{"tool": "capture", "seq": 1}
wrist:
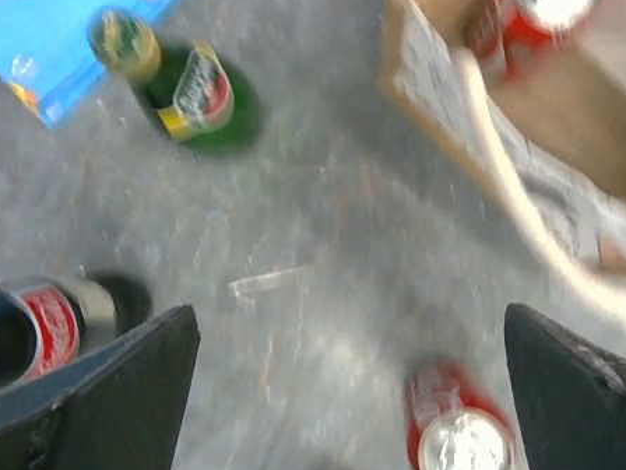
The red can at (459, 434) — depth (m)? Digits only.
0.303

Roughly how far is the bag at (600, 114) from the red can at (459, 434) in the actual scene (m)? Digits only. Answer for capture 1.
0.264

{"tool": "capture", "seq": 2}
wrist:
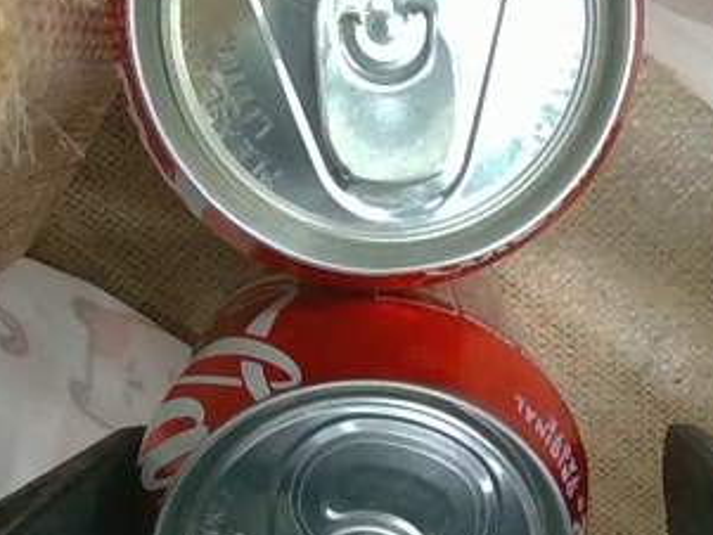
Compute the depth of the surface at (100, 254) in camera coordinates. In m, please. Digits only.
0.220

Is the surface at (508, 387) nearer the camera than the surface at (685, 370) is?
Yes

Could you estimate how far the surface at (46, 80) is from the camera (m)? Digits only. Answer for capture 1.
0.441

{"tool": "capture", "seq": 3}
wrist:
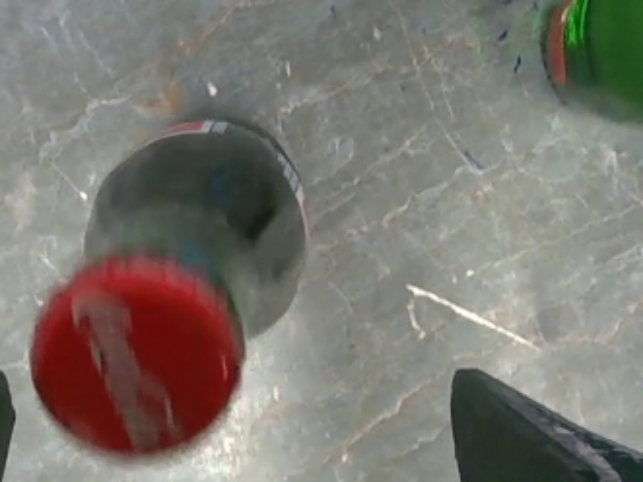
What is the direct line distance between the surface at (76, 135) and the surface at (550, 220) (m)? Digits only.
0.210

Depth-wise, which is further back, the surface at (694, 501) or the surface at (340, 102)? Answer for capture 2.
surface at (694, 501)

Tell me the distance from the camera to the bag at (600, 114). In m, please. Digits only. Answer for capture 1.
0.399

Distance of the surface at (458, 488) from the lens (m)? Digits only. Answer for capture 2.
0.109

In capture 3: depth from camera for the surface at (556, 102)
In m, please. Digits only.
0.336

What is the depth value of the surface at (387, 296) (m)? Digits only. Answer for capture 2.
0.119

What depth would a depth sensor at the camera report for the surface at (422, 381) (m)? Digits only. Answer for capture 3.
0.353

